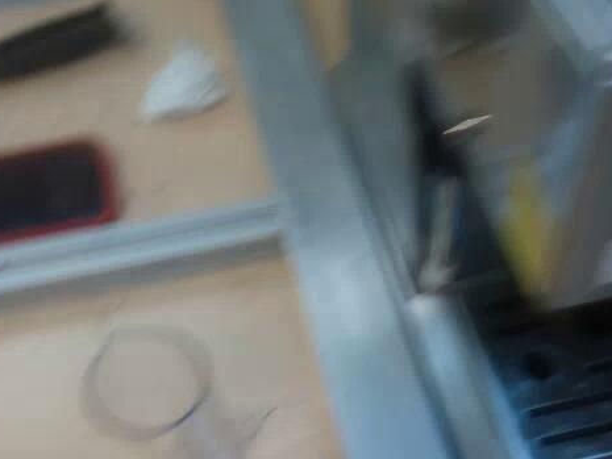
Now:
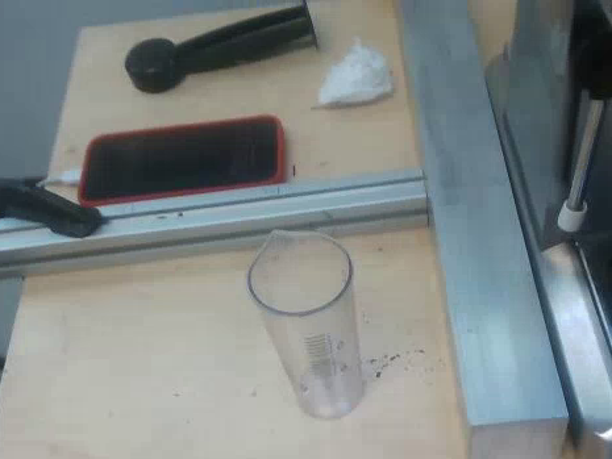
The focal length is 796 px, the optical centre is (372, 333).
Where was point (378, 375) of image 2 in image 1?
[252, 437]
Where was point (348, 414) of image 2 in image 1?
out of view
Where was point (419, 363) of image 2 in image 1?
[296, 418]
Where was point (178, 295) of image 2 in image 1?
[17, 358]
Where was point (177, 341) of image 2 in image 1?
[22, 416]
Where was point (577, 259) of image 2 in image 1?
[452, 305]
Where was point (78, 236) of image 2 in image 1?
out of view
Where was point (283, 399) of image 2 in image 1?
out of view
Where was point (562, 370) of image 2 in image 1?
[445, 436]
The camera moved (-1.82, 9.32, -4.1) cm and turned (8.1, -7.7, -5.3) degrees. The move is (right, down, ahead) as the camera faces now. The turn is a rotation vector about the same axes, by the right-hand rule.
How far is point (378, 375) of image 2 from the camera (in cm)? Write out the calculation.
Match in image 1: (252, 437)
Lens distortion: small
Corrected for the turn = (252, 437) rotated by (-8.1, 7.7, 5.3) degrees = (344, 546)
Disparity in y = 546 - 375 = 171 px
Pixels from centre = 546 - 333 = 213 px
Depth = (focal length · move down - pixels from centre · move ahead) / disparity = (796 · 9.32 - 213 · (-4.1)) / 171 = (7418.72 - (-873.3)) / 171 = 8292.02 / 171 = 48.5 cm
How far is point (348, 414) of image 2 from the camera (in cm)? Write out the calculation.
Match in image 1: out of view, so can't triangulate
Depth by eye ≈ 47.1 cm
